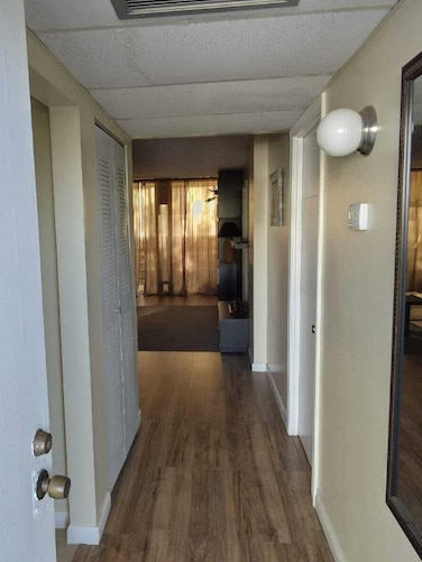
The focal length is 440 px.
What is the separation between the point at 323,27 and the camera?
1.44 metres

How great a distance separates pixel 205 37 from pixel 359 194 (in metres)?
0.79

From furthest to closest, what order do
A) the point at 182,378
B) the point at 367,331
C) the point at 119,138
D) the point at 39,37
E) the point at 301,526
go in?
the point at 182,378, the point at 119,138, the point at 301,526, the point at 367,331, the point at 39,37

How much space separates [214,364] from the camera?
4888 mm

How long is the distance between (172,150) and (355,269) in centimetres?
397

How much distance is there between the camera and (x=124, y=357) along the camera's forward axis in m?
2.72

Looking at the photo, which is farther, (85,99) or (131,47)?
(85,99)

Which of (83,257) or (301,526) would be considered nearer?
(83,257)

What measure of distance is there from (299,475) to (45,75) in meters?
2.48

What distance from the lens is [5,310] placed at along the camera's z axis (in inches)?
31.2

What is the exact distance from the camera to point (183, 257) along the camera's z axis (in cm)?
952

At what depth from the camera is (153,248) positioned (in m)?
9.44

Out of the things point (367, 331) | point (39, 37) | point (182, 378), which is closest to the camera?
point (39, 37)

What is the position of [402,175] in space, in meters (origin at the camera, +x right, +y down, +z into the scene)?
(0.54, -0.30, 1.33)

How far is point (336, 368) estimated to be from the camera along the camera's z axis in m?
2.05

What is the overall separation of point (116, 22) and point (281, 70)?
77 cm

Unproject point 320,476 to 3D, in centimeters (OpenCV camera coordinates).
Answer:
(55, 100, 233)

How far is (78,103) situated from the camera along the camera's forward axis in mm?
1803

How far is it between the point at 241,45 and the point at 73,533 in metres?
2.19

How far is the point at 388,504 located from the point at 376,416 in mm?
266

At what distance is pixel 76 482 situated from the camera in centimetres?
199

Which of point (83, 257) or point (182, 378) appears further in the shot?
point (182, 378)

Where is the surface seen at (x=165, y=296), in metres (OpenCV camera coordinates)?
(-1.03, 0.35, 9.63)
